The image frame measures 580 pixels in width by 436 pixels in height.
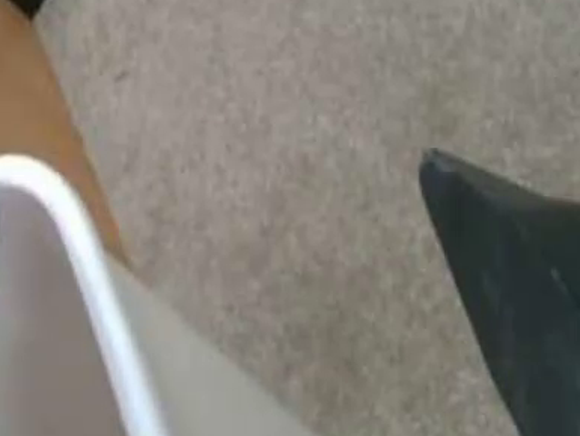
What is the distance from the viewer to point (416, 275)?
1.411 feet

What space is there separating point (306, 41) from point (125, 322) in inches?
16.71

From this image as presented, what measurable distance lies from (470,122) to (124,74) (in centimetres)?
31.2

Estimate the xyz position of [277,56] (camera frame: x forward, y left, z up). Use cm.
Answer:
(53.9, 1.0, 8.9)

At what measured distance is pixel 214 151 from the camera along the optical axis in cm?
54.3

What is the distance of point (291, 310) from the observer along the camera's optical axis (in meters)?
0.46

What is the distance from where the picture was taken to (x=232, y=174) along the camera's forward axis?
0.53 metres

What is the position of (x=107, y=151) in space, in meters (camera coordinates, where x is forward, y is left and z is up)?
(0.601, 0.154, 0.042)

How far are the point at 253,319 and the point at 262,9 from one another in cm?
19.1

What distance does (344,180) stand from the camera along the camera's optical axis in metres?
0.48

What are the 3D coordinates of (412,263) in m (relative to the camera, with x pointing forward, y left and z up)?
(0.434, -0.066, -0.018)

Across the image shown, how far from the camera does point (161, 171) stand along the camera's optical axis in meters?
0.56

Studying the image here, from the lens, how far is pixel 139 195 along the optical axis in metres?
0.57

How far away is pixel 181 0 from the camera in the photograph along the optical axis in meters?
0.62

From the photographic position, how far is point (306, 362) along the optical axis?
1.459 ft

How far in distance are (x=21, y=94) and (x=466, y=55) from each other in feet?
1.08
